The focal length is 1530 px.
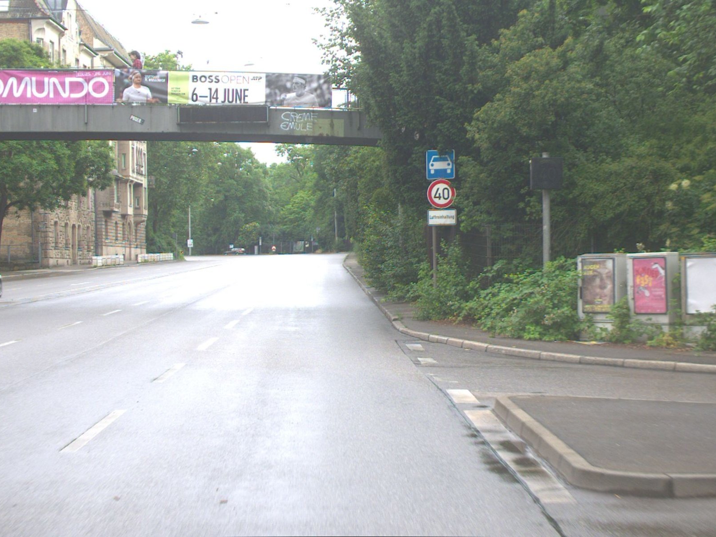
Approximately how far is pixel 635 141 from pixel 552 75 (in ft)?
9.40

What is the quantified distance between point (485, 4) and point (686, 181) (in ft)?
19.9

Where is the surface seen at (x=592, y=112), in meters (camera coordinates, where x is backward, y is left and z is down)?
(-30.43, -4.65, -3.07)

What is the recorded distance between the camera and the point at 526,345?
24.2 meters

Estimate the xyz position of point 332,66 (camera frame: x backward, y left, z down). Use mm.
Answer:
(-40408, 664, -5285)

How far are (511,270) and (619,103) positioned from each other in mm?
7642

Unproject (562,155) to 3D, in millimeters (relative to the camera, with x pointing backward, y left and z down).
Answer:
(-27891, -3718, -2042)

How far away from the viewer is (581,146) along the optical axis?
96.4 ft

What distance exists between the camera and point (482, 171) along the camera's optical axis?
29.7 m

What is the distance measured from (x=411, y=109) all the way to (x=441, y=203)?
2.38 meters

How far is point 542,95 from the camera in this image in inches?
1109

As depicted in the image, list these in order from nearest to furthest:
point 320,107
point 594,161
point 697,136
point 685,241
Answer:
point 685,241, point 594,161, point 697,136, point 320,107

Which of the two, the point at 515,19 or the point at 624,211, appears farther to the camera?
the point at 515,19

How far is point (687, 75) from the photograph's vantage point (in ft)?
103

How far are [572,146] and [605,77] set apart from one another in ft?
10.4

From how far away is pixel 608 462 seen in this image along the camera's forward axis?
33.9 feet

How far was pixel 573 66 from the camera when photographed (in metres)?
28.5

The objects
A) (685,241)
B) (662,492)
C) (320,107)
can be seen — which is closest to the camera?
(662,492)

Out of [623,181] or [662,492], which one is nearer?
[662,492]

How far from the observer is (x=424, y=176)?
32015 mm

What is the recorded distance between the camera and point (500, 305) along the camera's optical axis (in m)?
29.2

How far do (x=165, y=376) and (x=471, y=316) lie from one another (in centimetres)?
1236

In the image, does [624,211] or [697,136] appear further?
[697,136]
